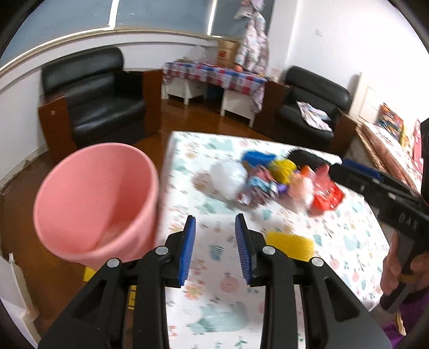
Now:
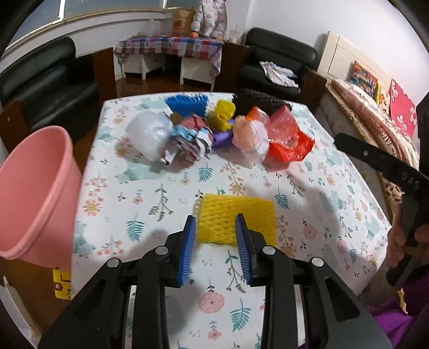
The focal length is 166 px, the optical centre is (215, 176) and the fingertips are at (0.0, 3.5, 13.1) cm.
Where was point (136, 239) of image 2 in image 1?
[217, 260]
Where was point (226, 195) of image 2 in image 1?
[282, 233]
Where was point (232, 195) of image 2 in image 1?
[286, 234]
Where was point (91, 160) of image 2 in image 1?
[171, 188]
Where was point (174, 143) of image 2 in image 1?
[250, 190]
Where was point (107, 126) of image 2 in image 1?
[182, 158]
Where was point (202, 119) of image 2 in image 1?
[269, 172]
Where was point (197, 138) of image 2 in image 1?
[270, 190]
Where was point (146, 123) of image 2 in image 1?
[230, 170]
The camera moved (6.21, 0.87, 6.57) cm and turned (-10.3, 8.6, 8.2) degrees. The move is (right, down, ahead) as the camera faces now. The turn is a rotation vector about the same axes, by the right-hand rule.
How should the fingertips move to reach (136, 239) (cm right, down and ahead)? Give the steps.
Match in image 1: (217, 260)
Lens distortion: too large to triangulate
Depth ~ 14.0 cm
Right of the camera ~ -7.7 cm
Down from the camera ~ 6.2 cm
Offset = (right, down, depth) - fingertips = (-7.7, 6.2, 14.0) - (0.0, 3.5, 13.1) = (-7.7, 2.7, 0.9) cm
If I closed now, would that point be between the fingertips? no
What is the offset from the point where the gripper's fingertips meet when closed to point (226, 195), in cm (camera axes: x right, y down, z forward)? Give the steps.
Match in image 1: (282, 233)
Lens distortion: too large to triangulate
Depth ~ 18.1 cm
Right of the camera = (x - centre x) * depth / focal length = (226 - 215) * 18.1 / 166 = 1.2 cm
Down from the camera = (y - centre y) * depth / focal length = (195 - 176) * 18.1 / 166 = 2.1 cm
Offset = (right, down, depth) - fingertips = (1.2, 2.1, 18.1) - (0.0, 3.5, 13.1) = (1.2, -1.4, 5.0) cm
If I closed now, would that point be between the fingertips? no
